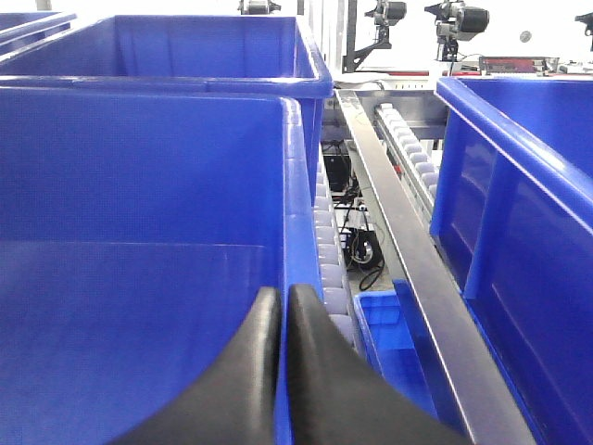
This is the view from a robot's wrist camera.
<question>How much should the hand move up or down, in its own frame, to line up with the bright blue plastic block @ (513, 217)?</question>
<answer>2.3in down</answer>
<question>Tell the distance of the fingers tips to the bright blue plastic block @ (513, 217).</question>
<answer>10.4in</answer>
